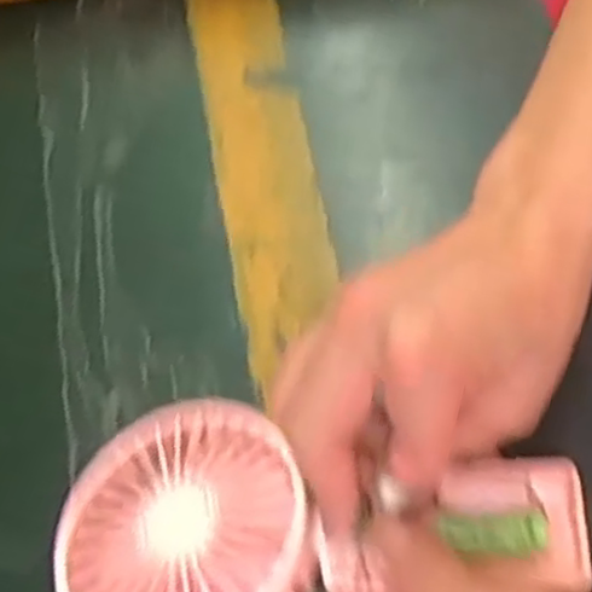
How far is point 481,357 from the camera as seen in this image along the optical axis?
0.25 metres

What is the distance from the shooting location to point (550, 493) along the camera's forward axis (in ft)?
0.99

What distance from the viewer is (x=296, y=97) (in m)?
0.45

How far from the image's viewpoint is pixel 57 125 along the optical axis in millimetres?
457

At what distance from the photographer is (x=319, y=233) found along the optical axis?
414mm

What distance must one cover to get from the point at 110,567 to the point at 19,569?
89 mm

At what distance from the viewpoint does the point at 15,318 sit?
463 millimetres

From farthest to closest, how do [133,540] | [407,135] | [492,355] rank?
[407,135] > [133,540] > [492,355]

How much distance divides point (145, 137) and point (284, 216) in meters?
0.10

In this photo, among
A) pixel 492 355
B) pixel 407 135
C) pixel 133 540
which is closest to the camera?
pixel 492 355

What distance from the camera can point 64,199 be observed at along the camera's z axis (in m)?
0.44

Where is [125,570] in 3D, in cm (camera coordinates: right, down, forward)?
(-5.4, 9.1, 30.5)

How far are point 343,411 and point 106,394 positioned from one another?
0.506ft

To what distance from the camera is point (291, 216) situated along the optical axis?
415 millimetres

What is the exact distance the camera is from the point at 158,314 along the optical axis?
405 mm

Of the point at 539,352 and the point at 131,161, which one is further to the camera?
the point at 131,161

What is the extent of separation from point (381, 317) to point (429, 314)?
0.053 ft

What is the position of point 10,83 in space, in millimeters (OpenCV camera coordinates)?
(-164, -128, 513)

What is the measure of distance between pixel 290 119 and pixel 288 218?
2.42 inches

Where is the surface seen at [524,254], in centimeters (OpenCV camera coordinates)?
(7.8, -1.4, 26.7)

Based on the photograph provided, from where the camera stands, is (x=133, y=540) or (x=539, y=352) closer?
(x=539, y=352)

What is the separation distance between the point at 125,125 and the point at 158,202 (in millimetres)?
53
